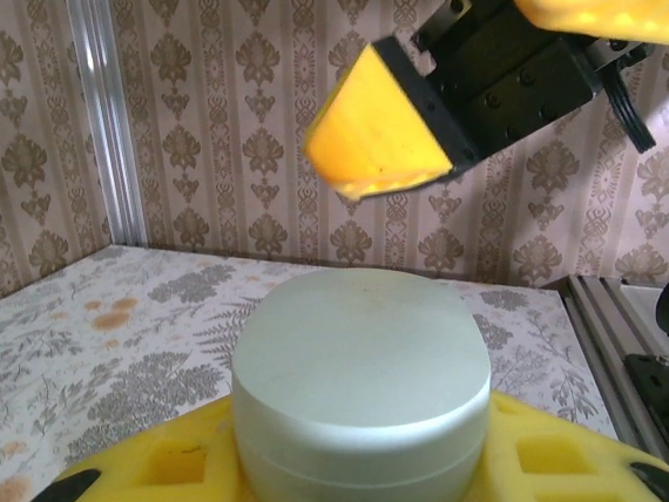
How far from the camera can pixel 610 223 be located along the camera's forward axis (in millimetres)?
612

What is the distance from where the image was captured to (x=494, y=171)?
62.9 cm

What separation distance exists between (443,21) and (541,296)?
1.636ft

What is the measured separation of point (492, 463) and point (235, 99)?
0.705 meters

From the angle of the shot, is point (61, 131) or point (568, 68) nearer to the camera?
point (568, 68)

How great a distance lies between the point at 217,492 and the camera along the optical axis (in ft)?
0.191

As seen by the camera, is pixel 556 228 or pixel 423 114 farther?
pixel 556 228

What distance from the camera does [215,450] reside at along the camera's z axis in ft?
0.219

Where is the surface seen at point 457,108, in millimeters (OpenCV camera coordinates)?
(51, -59, 186)

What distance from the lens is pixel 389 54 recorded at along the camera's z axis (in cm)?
17.8

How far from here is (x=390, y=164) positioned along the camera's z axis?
0.159m

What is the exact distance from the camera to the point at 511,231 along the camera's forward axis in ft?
2.141

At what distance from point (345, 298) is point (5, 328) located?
0.596 metres

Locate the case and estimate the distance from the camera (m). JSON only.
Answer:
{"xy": [362, 377], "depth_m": 0.060}

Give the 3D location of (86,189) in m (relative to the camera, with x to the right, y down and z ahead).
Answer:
(-0.395, -0.098, 0.742)

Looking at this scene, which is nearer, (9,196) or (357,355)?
(357,355)

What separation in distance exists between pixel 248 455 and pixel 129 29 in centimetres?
79.0

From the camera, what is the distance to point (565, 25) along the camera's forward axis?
0.081 m
